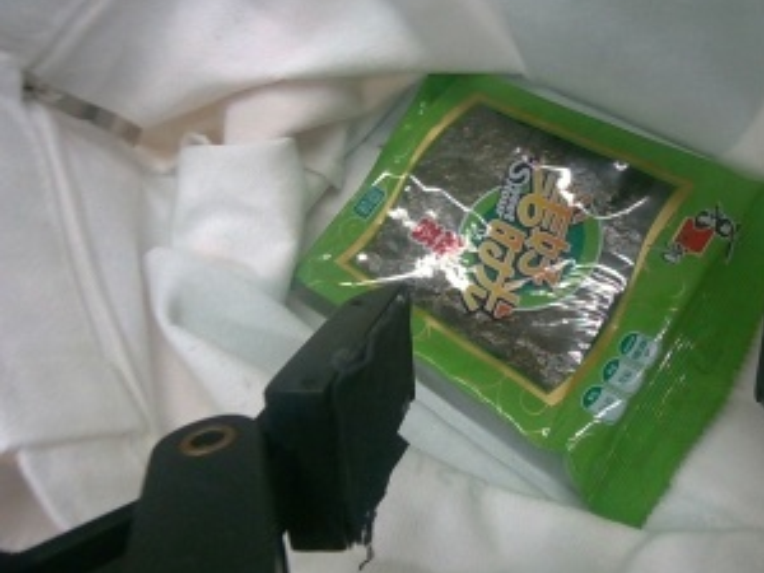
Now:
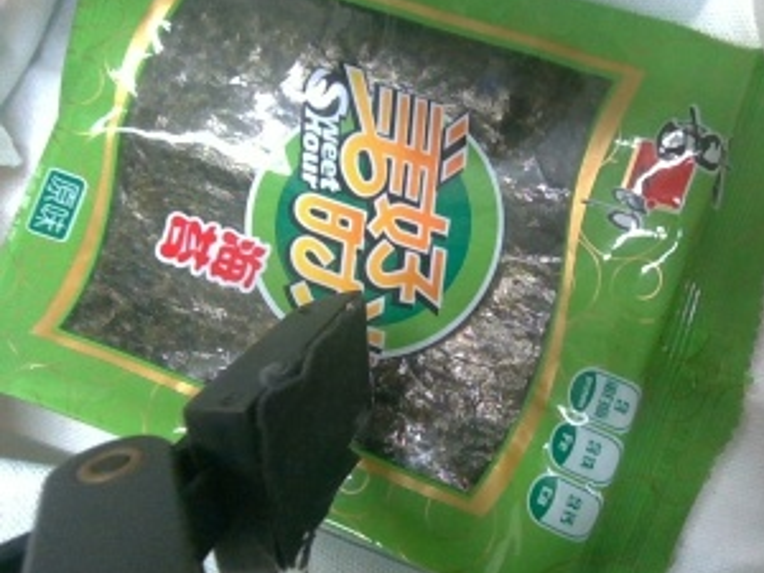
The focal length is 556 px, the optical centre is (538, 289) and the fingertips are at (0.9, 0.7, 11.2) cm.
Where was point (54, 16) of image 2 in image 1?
[383, 120]
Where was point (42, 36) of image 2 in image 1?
[373, 129]
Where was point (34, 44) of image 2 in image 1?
[368, 132]
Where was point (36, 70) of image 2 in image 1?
[366, 144]
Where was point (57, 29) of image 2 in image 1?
[383, 126]
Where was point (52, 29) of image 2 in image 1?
[380, 125]
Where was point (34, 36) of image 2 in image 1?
[370, 128]
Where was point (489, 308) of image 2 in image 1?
[584, 293]
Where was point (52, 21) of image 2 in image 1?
[381, 122]
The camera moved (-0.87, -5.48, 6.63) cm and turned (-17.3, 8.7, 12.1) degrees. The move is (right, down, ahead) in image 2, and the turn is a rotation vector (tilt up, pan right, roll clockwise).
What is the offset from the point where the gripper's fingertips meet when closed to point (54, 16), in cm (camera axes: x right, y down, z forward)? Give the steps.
In image 1: (383, 120)
Lens distortion: small
Corrected for the turn = (383, 120) rotated by (17.3, -8.7, -12.1) degrees = (195, -50)
Parallax in x = 195 - 54 = 141 px
Pixels from centre = 195 - 538 = -343 px
Depth = (focal length × move right - pixels from centre × move ahead) / parallax = (556 × (-0.87) - (-343) × 6.63) / 141 = (-483.72 - (-2274.09)) / 141 = 1790.37 / 141 = 12.7 cm
Right of the camera = (x - centre x) × depth / focal length = (54 - 538) × 12.7 / 556 = -11.1 cm
Down from the camera = (y - centre y) × depth / focal length = (16 - 289) × 12.7 / 556 = -6.2 cm
From the fingertips = (right, down, depth) - fingertips = (-11.1, -6.2, 12.7) - (0.9, 0.7, 11.2) = (-12.0, -6.9, 1.5) cm
Between the fingers? no
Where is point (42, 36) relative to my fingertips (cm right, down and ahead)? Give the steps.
In image 1: (373, 129)
Lens distortion: small
Corrected for the turn = (373, 129) rotated by (17.3, -8.7, -12.1) degrees = (186, -36)
Parallax in x = 186 - 42 = 144 px
Pixels from centre = 186 - 538 = -352 px
Depth = (focal length × move right - pixels from centre × move ahead) / parallax = (556 × (-0.87) - (-352) × 6.63) / 144 = (-483.72 - (-2333.76)) / 144 = 1850.04 / 144 = 12.8 cm
Right of the camera = (x - centre x) × depth / focal length = (42 - 538) × 12.8 / 556 = -11.4 cm
Down from the camera = (y - centre y) × depth / focal length = (36 - 289) × 12.8 / 556 = -5.8 cm
From the fingertips = (right, down, depth) - fingertips = (-11.4, -5.8, 12.8) - (0.9, 0.7, 11.2) = (-12.3, -6.5, 1.6) cm
Between the fingers? no
